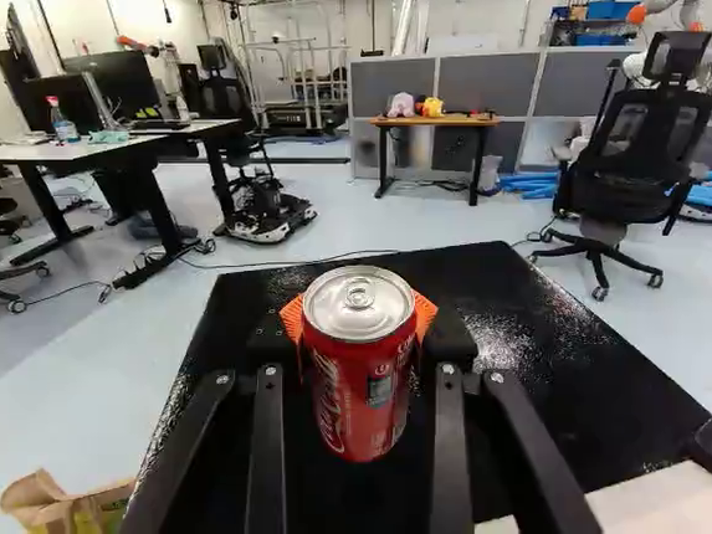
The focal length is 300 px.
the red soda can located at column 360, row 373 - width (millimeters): 46
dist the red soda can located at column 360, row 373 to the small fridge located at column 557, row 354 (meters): 0.267
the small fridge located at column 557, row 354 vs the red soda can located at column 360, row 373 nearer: red soda can
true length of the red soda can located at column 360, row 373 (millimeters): 115
